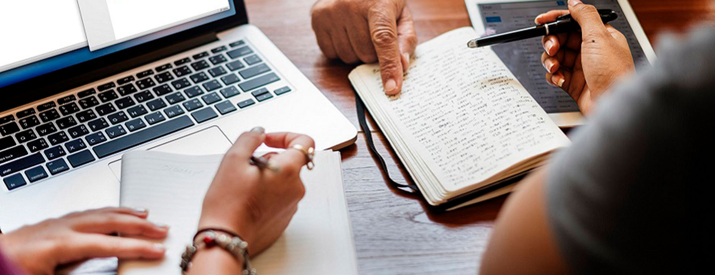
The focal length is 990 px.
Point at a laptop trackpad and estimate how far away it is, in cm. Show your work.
Position in the image: (188, 146)
Edge pixels: (109, 166), (226, 137)
Size in the image = sqrt((226 - 109)**2 + (166 - 137)**2) = 121 px
True size ~ 10.2 cm
Depth = focal length * true size / size in the image = 990 * 10.2 / 121 = 83.5 cm
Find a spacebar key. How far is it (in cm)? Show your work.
Position in the image: (142, 136)
Edge pixels: (94, 153), (190, 120)
Size in the image = sqrt((190 - 94)**2 + (153 - 120)**2) = 102 px
True size ~ 8.6 cm
Depth = focal length * true size / size in the image = 990 * 8.6 / 102 = 83.5 cm
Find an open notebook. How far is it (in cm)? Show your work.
Position in the image: (459, 119)
Edge pixels: (360, 66), (540, 164)
Size in the image = sqrt((540 - 360)**2 + (164 - 66)**2) = 205 px
True size ~ 17.4 cm
Depth = focal length * true size / size in the image = 990 * 17.4 / 205 = 84.0 cm
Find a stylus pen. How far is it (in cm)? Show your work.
Position in the image: (540, 29)
Edge pixels: (467, 45), (617, 13)
Size in the image = sqrt((617 - 467)**2 + (45 - 13)**2) = 153 px
True size ~ 13.9 cm
Depth = focal length * true size / size in the image = 990 * 13.9 / 153 = 89.9 cm
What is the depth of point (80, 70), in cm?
86.7
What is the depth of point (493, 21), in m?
0.98
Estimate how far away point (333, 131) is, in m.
0.84
